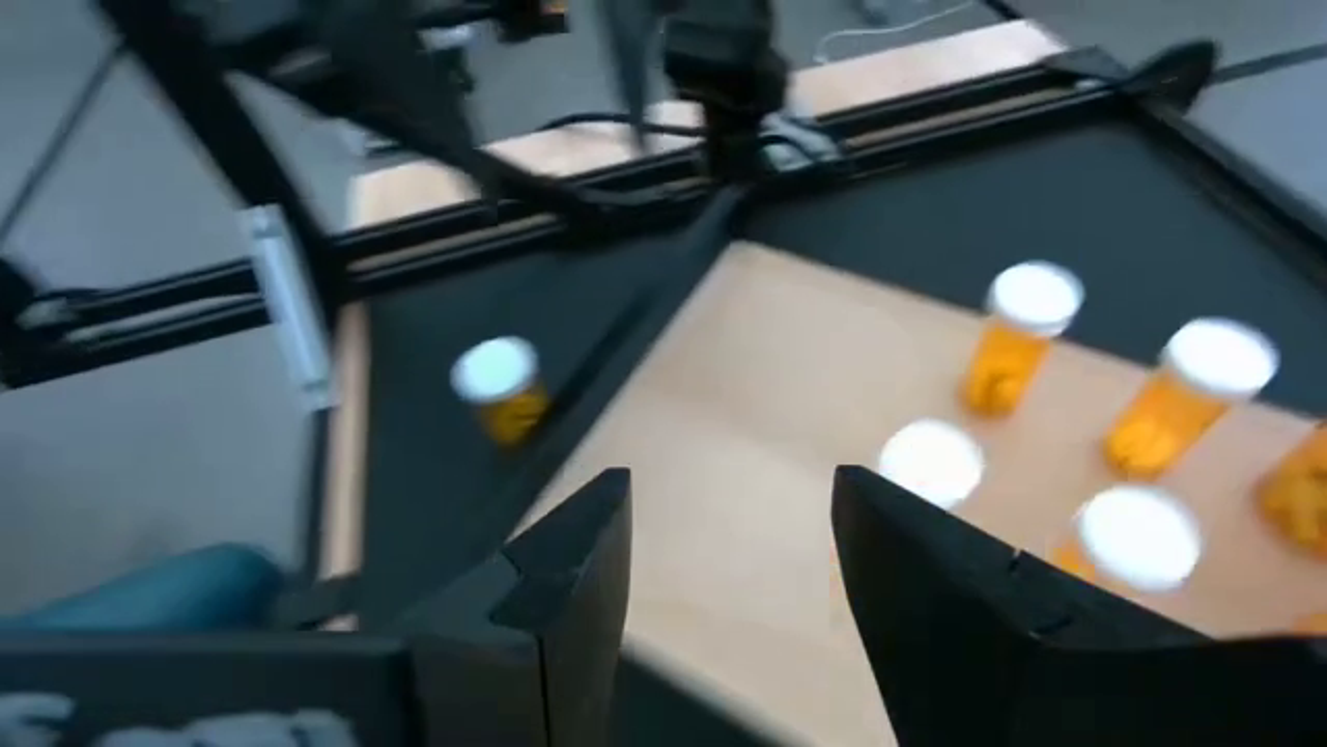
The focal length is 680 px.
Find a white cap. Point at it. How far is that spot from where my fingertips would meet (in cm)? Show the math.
Where the fingertips would meet: pixel (731, 492), depth ≈ 10.9 cm
White cap: pixel (934, 463), depth ≈ 19.3 cm
Forward = object depth - fingertip depth = 19.3 - 10.9 = 8.4 cm
Right of the fingertips ≈ 6.6 cm
Down from the fingertips ≈ 0.6 cm
Total distance = √(forward² + right² + down²) = √(8.4² + 6.6² + 0.6²) = 10.7 cm
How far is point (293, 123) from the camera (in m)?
2.339
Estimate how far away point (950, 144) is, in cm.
59.6
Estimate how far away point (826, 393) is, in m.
0.282
